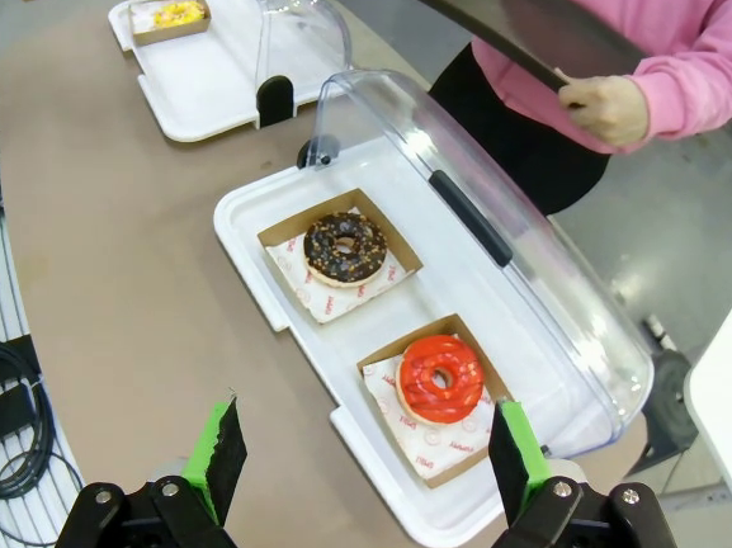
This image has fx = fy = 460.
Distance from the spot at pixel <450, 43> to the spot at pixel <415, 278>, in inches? 92.9 in.
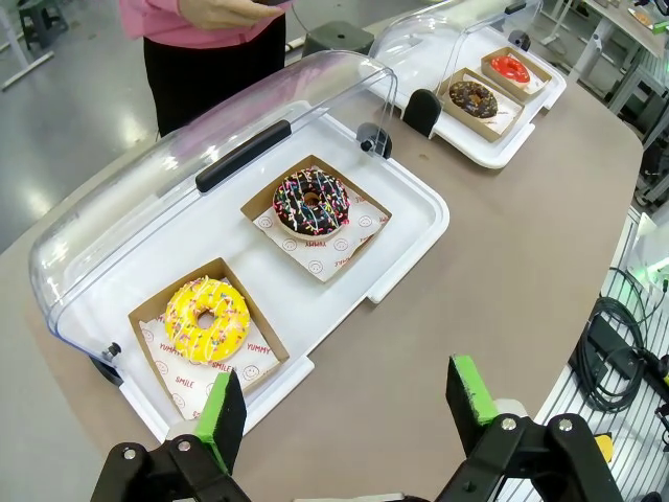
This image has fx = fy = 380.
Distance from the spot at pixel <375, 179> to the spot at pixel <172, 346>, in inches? 13.6 in.
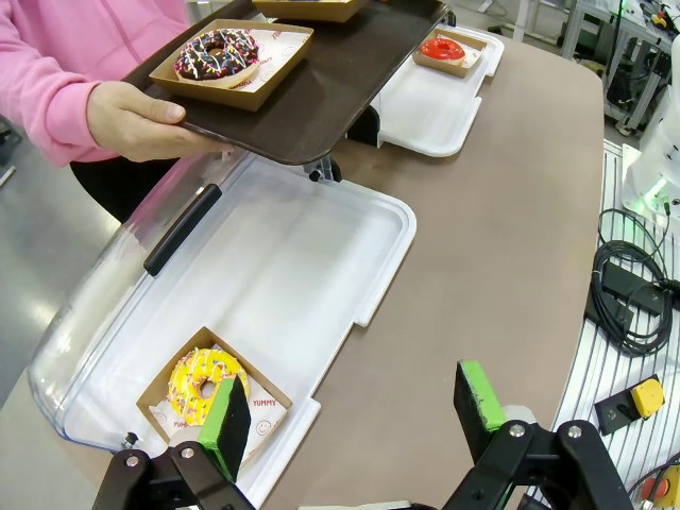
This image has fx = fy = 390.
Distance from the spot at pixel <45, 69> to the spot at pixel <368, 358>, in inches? 22.3 in.
